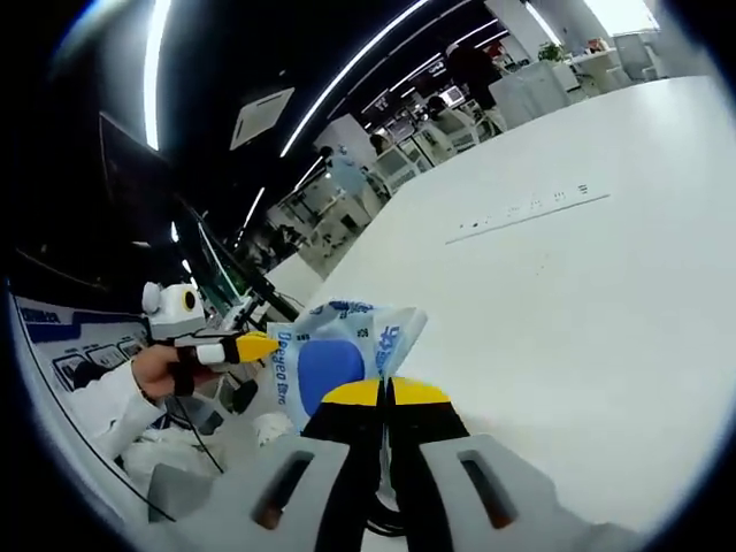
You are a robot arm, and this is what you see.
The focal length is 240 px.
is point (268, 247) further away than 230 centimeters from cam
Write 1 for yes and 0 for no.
1
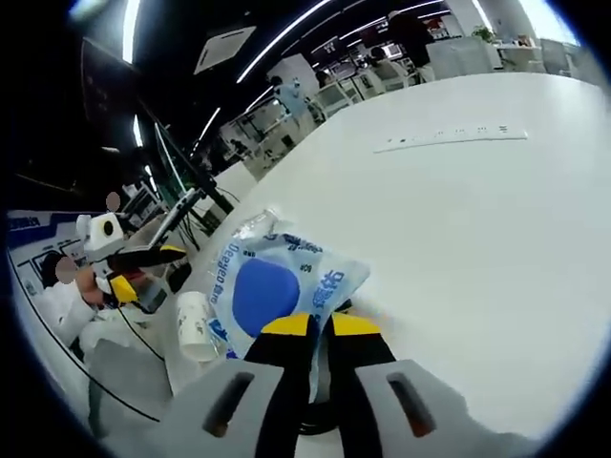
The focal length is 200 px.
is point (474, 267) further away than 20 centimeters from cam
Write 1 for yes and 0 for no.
0
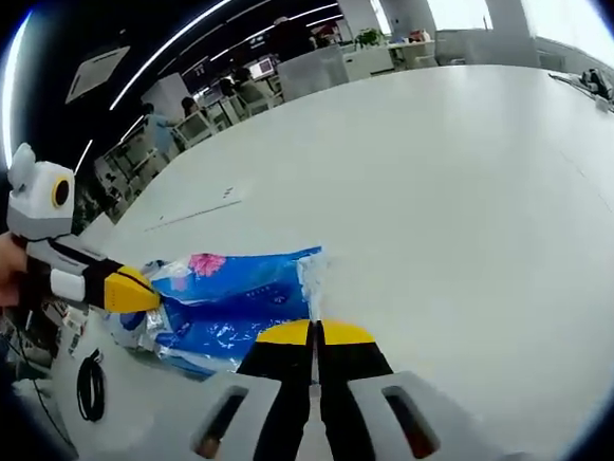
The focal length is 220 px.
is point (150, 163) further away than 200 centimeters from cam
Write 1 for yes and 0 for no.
1
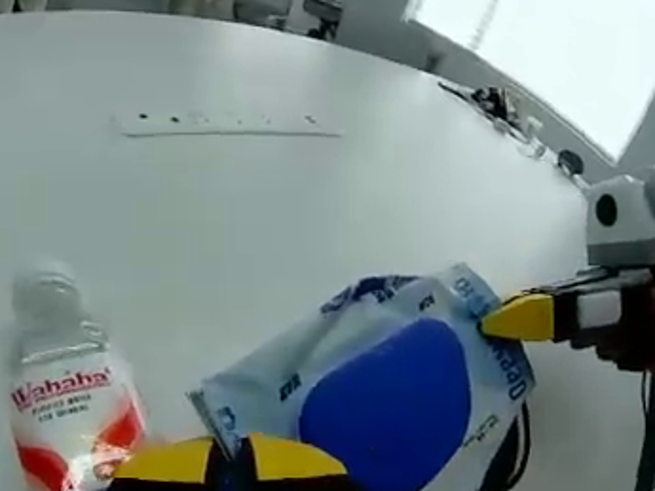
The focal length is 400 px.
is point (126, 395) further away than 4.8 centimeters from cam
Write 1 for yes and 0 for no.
1
